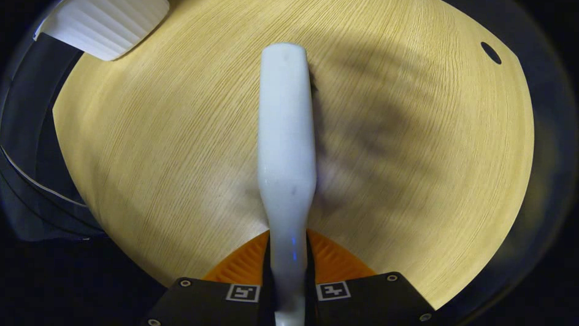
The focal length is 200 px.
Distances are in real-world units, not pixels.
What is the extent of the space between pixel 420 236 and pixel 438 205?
39 mm

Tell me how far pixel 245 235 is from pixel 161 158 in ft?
0.39

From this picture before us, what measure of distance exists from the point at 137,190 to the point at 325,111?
0.712ft

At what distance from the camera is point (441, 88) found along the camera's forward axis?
0.15 m

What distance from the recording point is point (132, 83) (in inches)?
6.82

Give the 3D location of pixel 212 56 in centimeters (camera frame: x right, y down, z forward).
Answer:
(-8.1, -12.7, 16.7)

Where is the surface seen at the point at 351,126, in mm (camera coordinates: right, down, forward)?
(53, -34, 158)

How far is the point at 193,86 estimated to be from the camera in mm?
167

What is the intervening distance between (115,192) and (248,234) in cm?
18.3

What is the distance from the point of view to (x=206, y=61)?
167mm

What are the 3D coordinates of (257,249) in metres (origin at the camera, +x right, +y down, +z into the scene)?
(-0.020, 0.063, 0.113)

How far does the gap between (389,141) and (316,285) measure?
140 millimetres

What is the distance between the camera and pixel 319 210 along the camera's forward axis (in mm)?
158

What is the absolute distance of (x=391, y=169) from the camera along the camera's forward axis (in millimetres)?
156

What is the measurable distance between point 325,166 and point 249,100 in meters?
0.09

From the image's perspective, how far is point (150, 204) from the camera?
166mm

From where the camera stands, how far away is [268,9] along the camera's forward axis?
166 mm

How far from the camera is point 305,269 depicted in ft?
0.32
